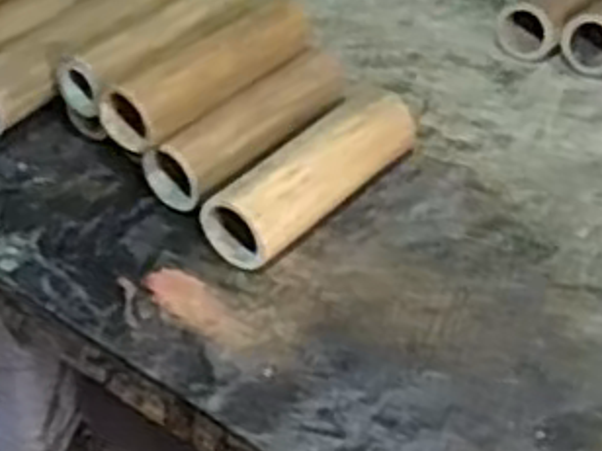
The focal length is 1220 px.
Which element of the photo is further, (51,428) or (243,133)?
(51,428)

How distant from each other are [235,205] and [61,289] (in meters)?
0.136

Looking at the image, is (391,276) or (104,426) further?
(104,426)

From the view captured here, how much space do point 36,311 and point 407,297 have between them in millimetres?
255

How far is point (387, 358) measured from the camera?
0.796m

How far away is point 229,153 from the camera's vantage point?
2.951ft

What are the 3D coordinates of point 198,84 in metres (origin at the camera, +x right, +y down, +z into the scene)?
(-0.076, -0.104, 0.895)

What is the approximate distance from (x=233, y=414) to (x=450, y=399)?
5.33 inches

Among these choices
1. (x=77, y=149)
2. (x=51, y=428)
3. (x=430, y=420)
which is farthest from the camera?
(x=51, y=428)

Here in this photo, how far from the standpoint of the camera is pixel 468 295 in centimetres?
84.2

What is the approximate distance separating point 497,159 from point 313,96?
15.2cm

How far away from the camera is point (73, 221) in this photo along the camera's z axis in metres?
0.892

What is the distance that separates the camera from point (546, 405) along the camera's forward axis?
76.9 cm

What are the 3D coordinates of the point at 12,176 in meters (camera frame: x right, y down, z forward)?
(-0.225, -0.038, 0.939)

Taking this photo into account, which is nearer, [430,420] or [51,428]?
[430,420]

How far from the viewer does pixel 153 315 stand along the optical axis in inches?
32.34

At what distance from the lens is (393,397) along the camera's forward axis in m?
0.770

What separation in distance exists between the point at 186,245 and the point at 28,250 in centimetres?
11.4

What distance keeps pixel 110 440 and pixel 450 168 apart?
61.6cm

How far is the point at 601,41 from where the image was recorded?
41.08 inches

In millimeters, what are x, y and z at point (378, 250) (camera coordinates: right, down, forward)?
(55, 18, 878)

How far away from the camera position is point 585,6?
3.459 ft

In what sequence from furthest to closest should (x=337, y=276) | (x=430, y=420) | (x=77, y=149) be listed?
(x=77, y=149), (x=337, y=276), (x=430, y=420)
